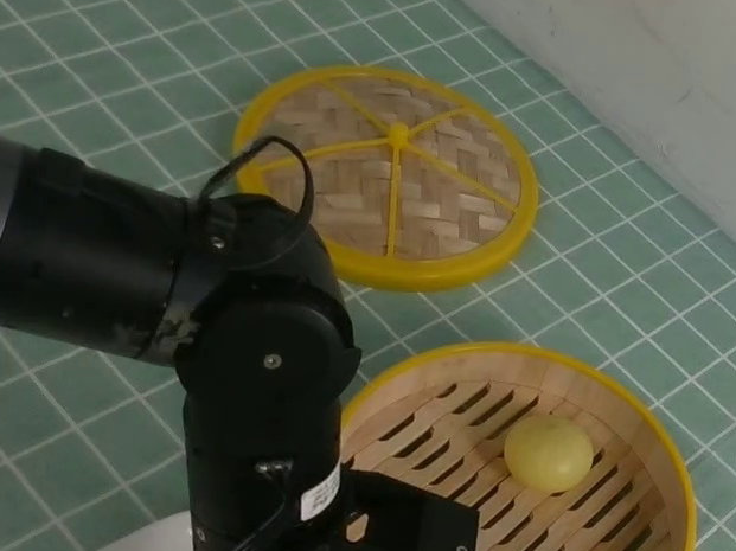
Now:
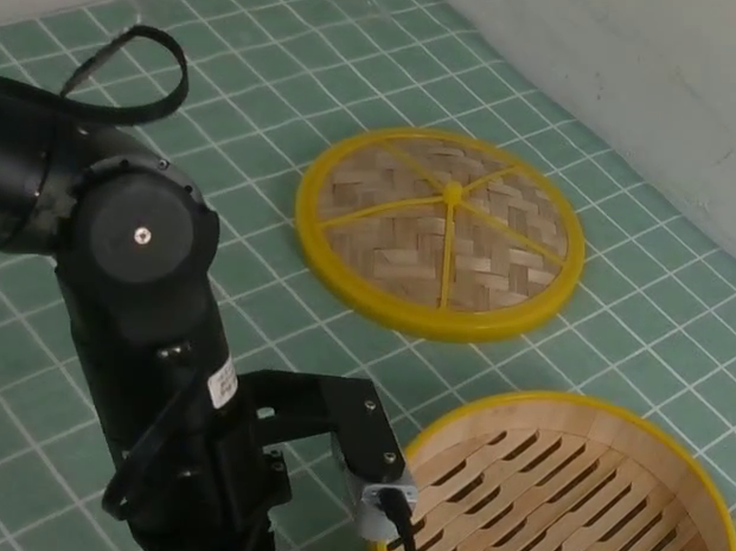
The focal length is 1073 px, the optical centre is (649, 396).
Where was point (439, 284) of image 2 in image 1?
[385, 231]
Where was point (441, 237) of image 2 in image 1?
[387, 181]
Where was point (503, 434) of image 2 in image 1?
[452, 386]
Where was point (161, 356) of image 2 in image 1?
moved
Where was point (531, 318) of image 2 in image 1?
[482, 266]
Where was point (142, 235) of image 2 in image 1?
moved
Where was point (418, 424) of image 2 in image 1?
[365, 377]
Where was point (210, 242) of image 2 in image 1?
moved
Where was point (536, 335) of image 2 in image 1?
[487, 284]
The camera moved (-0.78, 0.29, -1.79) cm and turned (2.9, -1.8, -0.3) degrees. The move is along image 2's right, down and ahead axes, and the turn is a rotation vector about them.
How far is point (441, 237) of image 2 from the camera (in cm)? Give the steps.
Same point in image 1: (387, 181)
Lens distortion: small
Corrected for the turn = (387, 181) rotated by (-2.9, 1.8, 0.3) degrees = (426, 237)
Disparity in x = 426 - 441 = -15 px
Pixels from centre = 426 - 649 = -223 px
Depth = (focal length * move right - pixels from centre * move ahead) / disparity = (1073 * (-0.78) - (-223) * (-1.79)) / (-15) = (-836.94 - 399.17) / (-15) = -1236.11 / (-15) = 82.4 cm
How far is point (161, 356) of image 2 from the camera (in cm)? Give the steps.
Same point in image 1: it moved, so can't triangulate
Estimated depth: about 42.3 cm
